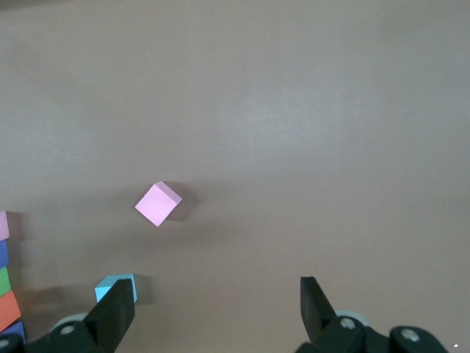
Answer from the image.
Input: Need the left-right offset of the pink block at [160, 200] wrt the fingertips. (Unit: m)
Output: Should be 0.133 m to the left.
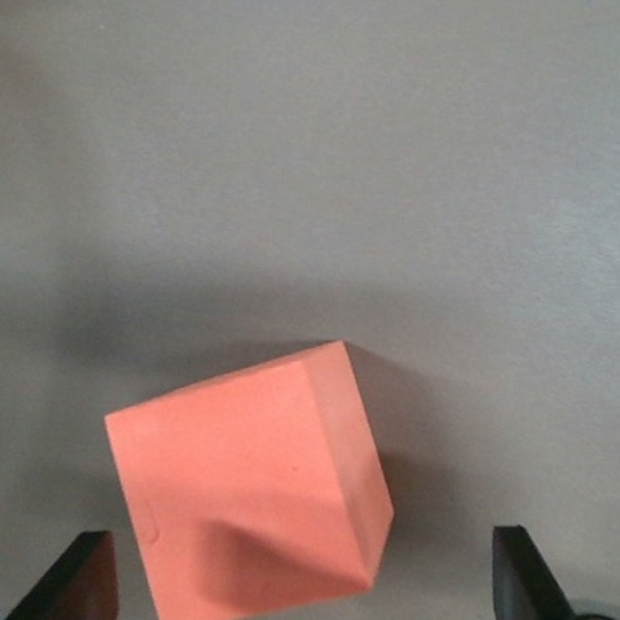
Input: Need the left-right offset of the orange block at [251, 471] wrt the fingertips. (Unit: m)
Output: Should be 0.014 m to the left.
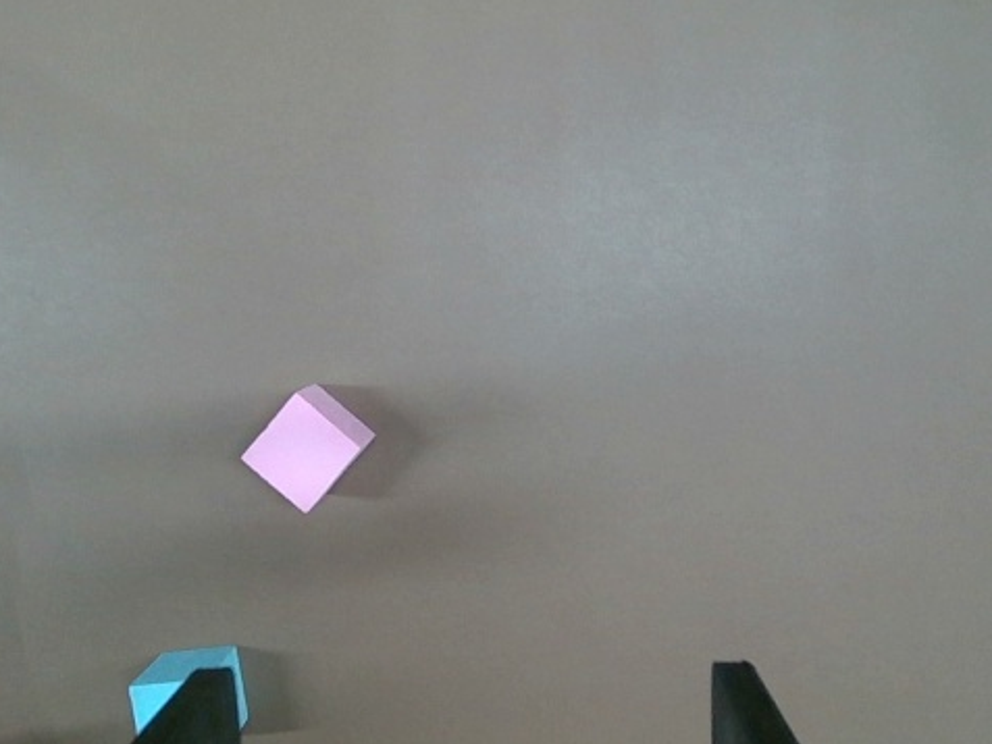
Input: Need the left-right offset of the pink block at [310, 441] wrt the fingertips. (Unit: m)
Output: Should be 0.135 m to the left.
